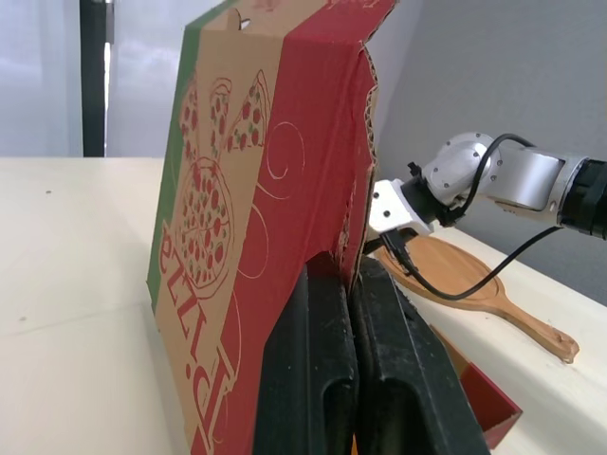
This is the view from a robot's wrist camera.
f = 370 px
Question: What's the z-distance of the spot at (x=155, y=287) from the camera? Tell me briefly.
Answer: Around 27.7 cm.

Question: What's the distance to the spot at (x=219, y=27) from the camera position? Tell me briefly.
Answer: About 18.8 cm.

Question: If you measured straight from the spot at (x=155, y=287) to the spot at (x=219, y=27) with a ruler, what would you get? Tell me briefly.
Answer: About 18.3 cm, straight-line.

Question: Could you figure out which of the spot at (x=536, y=434) and the spot at (x=239, y=372) is farther away? Tell me briefly.
Answer: Looks like the spot at (x=536, y=434).

